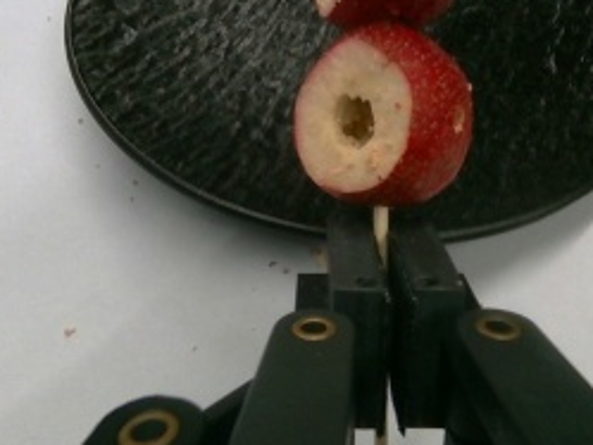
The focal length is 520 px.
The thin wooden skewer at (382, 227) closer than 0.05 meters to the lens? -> nope
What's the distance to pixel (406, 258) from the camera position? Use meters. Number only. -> 0.08
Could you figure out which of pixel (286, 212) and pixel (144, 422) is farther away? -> pixel (286, 212)
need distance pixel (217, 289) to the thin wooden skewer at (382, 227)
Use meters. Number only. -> 0.07
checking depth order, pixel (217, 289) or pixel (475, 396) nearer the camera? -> pixel (475, 396)
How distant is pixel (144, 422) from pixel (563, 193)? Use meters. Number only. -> 0.13
